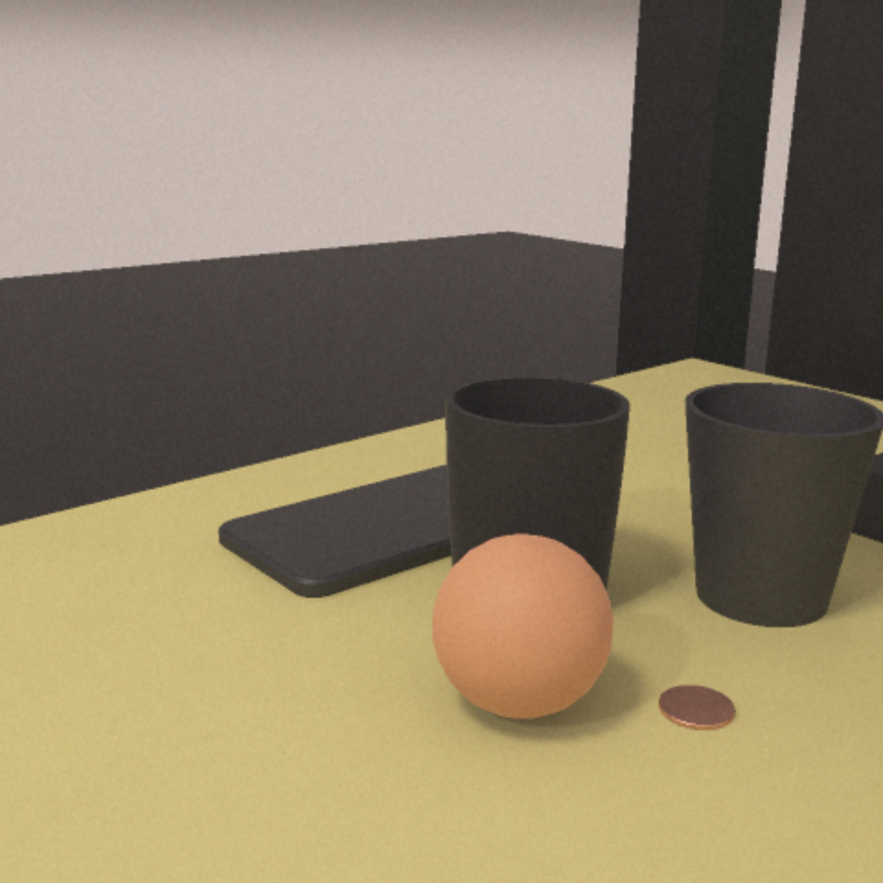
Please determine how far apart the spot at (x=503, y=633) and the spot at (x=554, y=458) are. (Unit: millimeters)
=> 79 mm.
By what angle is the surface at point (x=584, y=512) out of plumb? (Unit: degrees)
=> 3°.
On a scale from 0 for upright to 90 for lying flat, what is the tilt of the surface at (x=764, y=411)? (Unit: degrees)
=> 8°.
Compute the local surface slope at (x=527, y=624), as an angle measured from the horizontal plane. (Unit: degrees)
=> 63°.
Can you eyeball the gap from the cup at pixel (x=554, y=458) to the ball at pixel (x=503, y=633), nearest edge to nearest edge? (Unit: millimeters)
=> 19 mm.
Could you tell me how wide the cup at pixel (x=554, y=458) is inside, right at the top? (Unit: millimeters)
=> 62 mm.
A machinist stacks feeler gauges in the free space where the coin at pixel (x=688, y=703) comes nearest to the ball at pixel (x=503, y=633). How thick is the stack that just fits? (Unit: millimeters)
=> 24 mm.
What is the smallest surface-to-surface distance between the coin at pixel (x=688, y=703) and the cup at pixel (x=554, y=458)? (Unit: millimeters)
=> 53 mm.
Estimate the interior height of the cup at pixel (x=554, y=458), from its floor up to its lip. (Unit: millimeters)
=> 73 mm.
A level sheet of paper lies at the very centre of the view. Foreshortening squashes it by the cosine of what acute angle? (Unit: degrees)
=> 72°.
